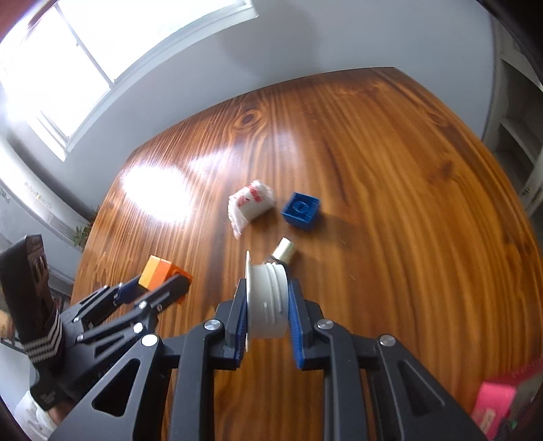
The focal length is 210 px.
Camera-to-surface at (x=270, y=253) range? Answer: 233 millimeters
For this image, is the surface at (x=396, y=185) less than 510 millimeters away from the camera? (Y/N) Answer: Y
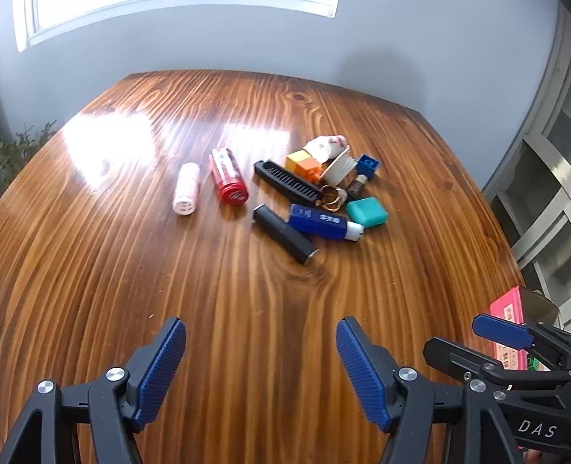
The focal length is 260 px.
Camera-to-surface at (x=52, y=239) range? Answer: 237 millimeters
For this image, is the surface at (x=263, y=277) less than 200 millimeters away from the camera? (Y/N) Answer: N
